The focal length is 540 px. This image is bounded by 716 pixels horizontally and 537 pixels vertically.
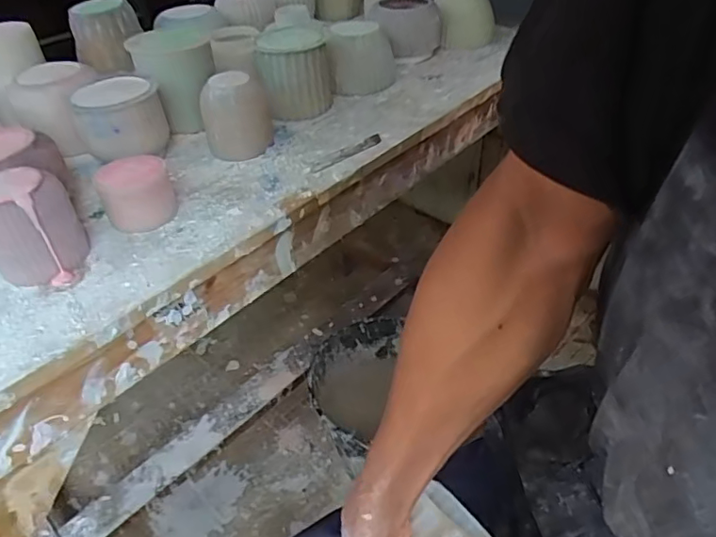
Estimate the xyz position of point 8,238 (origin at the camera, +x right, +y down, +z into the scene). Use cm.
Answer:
(-27.9, -2.4, 43.2)

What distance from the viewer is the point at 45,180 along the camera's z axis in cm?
45.0

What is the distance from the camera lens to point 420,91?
72.6 centimetres

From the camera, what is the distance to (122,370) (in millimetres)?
481

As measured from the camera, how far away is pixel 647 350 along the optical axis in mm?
236

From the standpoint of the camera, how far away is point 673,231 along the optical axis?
212mm

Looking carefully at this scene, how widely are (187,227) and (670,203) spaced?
419 mm

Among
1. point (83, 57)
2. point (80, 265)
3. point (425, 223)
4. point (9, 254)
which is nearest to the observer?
point (9, 254)

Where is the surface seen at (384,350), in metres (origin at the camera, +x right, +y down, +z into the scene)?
(0.057, 0.174, 1.145)

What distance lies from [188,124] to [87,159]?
0.13 metres

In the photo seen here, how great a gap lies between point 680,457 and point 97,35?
2.566 ft

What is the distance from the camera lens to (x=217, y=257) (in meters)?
0.49

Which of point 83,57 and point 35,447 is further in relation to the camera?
point 83,57

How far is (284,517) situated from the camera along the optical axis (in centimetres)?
105.3

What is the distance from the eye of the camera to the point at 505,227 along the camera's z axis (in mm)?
292

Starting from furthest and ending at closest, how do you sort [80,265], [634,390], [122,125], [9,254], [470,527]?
[122,125] → [80,265] → [9,254] → [470,527] → [634,390]

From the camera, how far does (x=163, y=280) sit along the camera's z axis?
1.528ft

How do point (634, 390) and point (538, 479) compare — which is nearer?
point (634, 390)

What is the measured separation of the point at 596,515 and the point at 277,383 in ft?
2.73

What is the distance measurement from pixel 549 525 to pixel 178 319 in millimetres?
353

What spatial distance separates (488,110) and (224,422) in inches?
29.33

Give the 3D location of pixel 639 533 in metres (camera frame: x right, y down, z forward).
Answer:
(0.129, 0.122, 0.249)

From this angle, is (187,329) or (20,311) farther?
(187,329)
